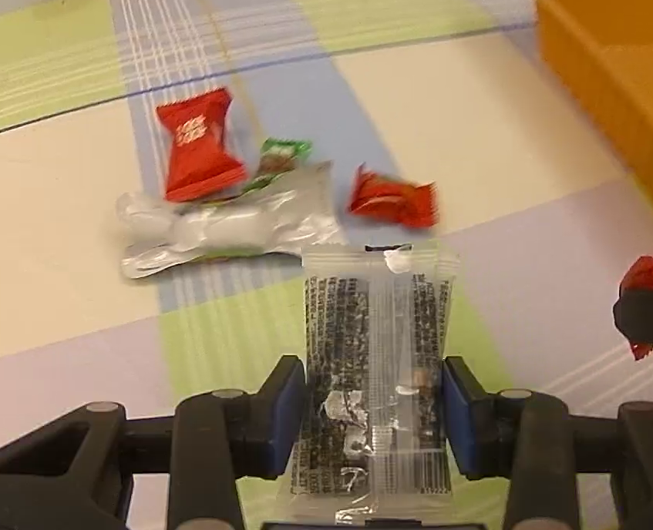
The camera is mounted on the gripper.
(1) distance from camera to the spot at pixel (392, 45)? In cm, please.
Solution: about 41.2 cm
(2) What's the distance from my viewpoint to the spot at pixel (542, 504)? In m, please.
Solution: about 0.065 m
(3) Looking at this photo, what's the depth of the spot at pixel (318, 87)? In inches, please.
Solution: about 14.9 in
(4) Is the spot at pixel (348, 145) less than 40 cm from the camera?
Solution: yes
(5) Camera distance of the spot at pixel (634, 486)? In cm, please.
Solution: about 7.4 cm
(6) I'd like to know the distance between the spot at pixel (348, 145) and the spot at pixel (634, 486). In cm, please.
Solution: about 29.5 cm
